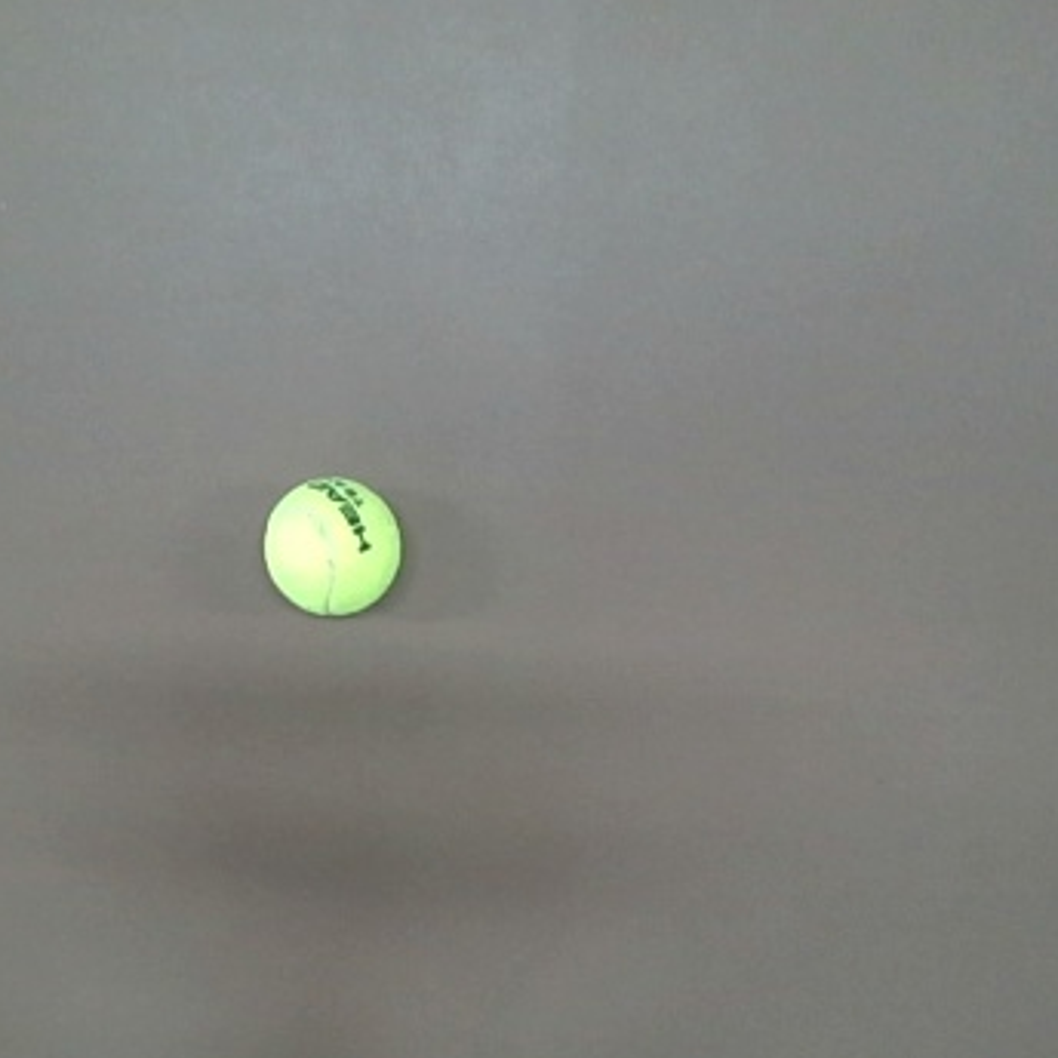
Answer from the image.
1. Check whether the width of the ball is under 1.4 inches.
no
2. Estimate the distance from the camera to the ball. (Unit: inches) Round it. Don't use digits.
twenty-two inches
